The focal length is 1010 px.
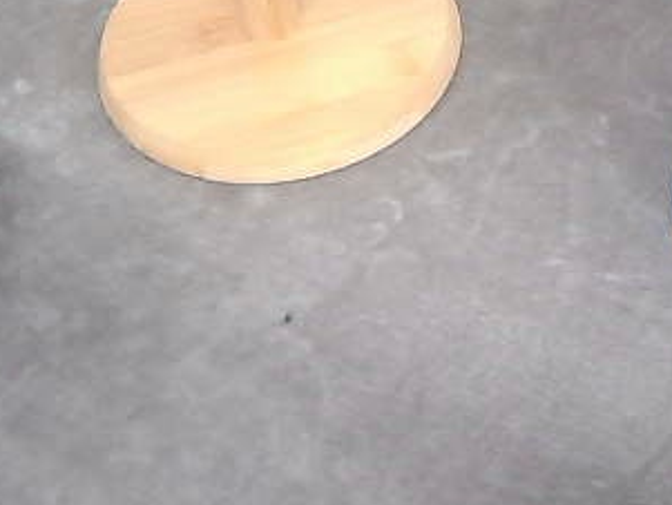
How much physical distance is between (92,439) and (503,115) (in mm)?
195

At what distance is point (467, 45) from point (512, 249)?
0.106m

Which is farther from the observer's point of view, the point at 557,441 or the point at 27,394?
the point at 27,394

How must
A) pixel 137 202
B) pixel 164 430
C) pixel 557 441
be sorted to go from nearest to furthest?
pixel 557 441 < pixel 164 430 < pixel 137 202

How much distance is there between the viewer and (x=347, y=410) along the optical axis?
32.5cm

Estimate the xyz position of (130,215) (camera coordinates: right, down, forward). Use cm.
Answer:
(-7.7, -1.4, 38.7)

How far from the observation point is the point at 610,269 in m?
0.344

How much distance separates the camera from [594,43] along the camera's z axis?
0.411 meters

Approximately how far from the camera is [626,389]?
1.037 feet

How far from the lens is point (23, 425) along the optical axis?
13.32 inches

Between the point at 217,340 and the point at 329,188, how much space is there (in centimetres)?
7.5

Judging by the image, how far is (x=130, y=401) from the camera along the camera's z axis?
1.110 ft

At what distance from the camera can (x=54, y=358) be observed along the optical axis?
352 millimetres

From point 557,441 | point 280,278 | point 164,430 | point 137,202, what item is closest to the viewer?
point 557,441

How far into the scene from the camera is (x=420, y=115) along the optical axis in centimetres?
39.3

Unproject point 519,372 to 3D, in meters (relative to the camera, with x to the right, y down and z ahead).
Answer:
(0.060, 0.039, 0.325)

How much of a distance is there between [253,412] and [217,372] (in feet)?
0.068

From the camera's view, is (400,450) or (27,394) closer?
(400,450)

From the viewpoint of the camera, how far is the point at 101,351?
0.352 metres

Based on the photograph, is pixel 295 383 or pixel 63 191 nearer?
pixel 295 383

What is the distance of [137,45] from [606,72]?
0.623 feet

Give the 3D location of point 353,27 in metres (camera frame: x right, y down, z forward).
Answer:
(0.007, -0.090, 0.412)

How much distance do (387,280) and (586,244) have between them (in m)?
0.071
